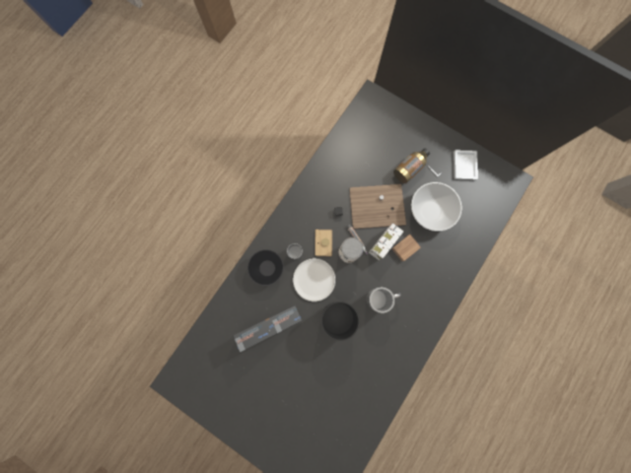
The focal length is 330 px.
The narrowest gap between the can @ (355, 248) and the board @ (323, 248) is 2.4 centimeters.
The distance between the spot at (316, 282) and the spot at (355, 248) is 19.1 centimeters.
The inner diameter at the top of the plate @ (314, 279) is 13.3 centimeters.
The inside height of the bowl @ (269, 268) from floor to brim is 3.9 centimeters.
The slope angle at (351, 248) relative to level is 0 degrees.
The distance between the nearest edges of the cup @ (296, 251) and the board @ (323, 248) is 4.4 centimeters.
